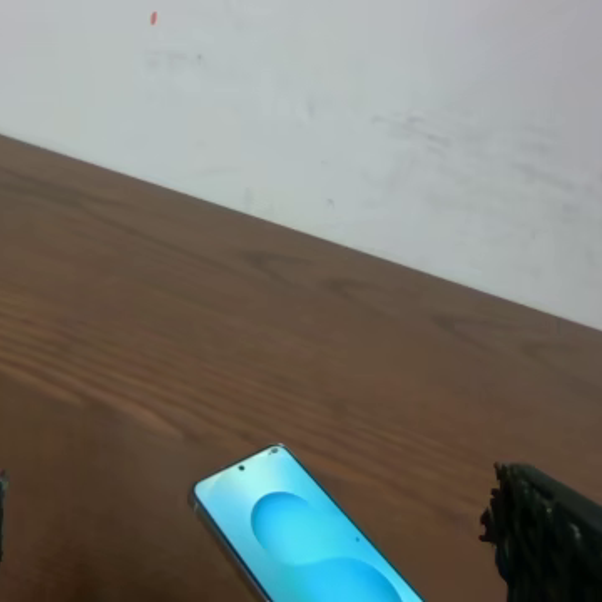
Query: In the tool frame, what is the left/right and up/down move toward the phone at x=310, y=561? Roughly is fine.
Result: 3 cm right, 16 cm down.
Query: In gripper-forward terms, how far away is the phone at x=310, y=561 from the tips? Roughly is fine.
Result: 11 cm.
